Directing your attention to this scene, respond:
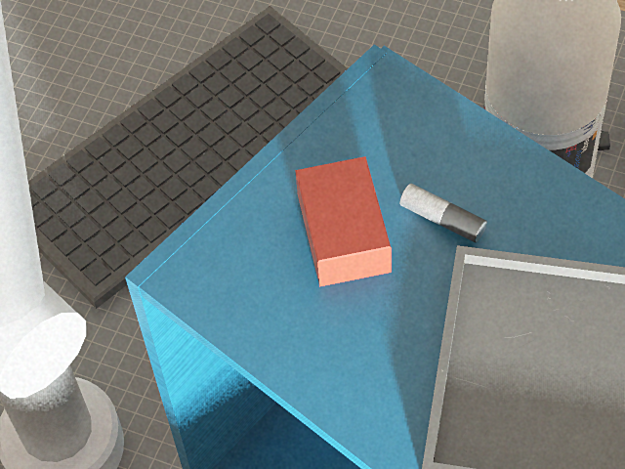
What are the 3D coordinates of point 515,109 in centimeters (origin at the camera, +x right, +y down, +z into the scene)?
(14.2, -8.8, 106.5)

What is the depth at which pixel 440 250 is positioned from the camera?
863 mm

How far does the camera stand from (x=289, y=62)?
1.299 m

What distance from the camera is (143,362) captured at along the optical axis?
45.97 inches

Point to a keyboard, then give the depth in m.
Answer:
(173,151), 1.257 m

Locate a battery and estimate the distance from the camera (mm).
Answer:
(443, 212), 861 mm

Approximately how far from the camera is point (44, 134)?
1.291 metres

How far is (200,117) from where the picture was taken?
1271 millimetres

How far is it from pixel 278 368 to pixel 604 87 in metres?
0.366

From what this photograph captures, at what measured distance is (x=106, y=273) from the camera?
3.914 ft

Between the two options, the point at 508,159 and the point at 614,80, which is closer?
the point at 508,159

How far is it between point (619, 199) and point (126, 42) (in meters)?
0.597

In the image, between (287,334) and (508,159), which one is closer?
(287,334)

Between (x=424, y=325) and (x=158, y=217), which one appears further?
(x=158, y=217)

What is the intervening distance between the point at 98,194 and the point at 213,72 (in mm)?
151

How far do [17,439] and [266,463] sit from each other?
18.2 centimetres

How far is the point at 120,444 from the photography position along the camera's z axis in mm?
1113

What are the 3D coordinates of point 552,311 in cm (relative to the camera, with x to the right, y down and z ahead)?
(13.2, 4.2, 83.5)

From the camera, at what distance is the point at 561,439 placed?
793mm
